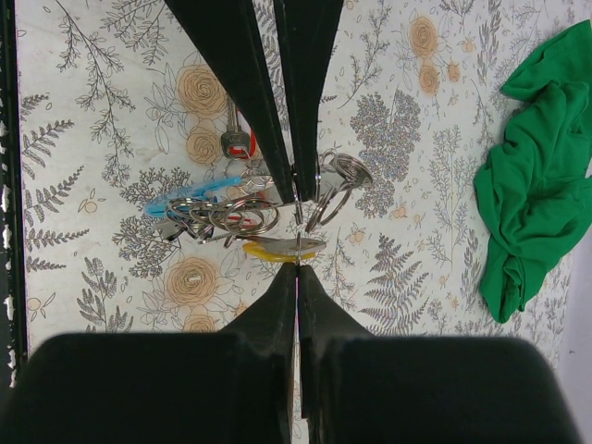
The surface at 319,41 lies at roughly 9.1 cm from the camera.
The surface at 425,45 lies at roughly 36.6 cm from the camera.
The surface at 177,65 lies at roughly 25.8 cm from the camera.
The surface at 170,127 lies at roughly 26.1 cm from the camera.
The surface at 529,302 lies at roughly 52.0 cm from the camera.
